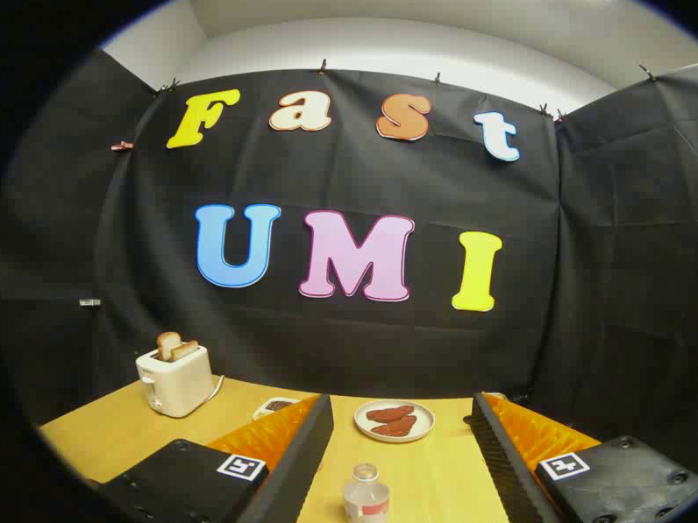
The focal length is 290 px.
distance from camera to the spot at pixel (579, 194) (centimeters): 83.5
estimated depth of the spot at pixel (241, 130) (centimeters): 97.1
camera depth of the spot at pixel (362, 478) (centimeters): 23.6
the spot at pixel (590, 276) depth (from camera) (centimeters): 73.6
